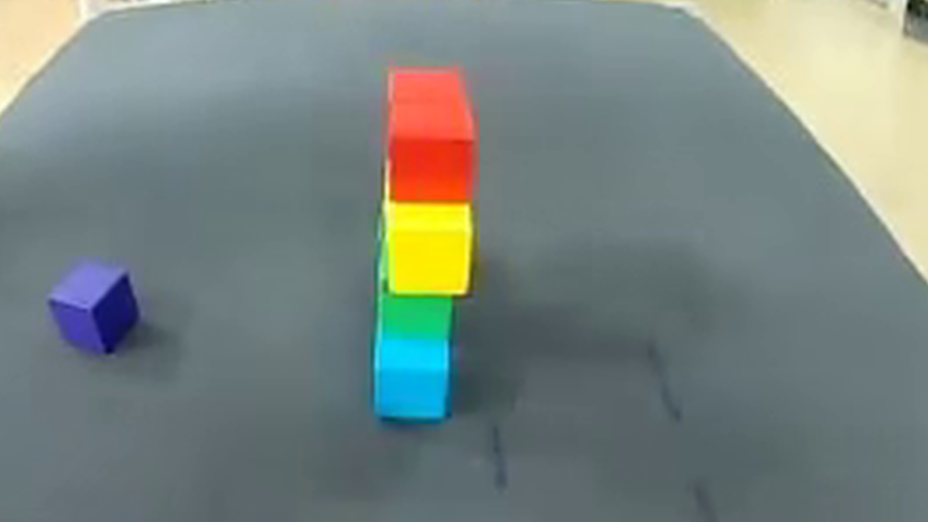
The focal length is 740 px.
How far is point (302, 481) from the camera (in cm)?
29.0
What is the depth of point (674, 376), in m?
0.336
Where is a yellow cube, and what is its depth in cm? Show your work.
Position in the image: (428, 236)
Edges: (428, 204), (428, 296)
Apparent span = 296 - 204 = 92 px
Actual span ≈ 3.4 cm
Distance = focal length · actual span / apparent span = 740 · 3.4 / 92 = 27.3 cm
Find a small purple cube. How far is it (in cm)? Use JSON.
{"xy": [96, 299], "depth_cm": 31.9}
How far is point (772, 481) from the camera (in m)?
0.292
